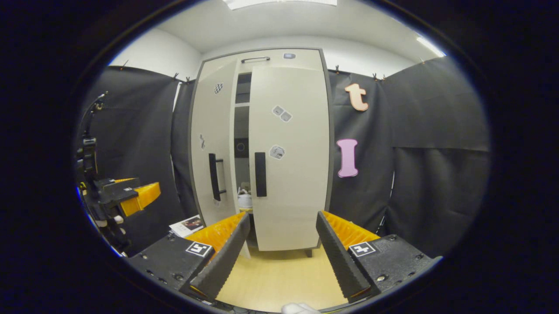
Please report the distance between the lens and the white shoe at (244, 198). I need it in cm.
51.6 centimetres.

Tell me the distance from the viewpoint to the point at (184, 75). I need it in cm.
77.5 centimetres.

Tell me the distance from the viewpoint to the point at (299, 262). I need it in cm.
48.5 centimetres.

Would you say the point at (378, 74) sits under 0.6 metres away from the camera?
No.

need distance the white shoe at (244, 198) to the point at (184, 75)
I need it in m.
1.273 metres.

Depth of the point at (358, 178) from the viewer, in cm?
98.8 centimetres.

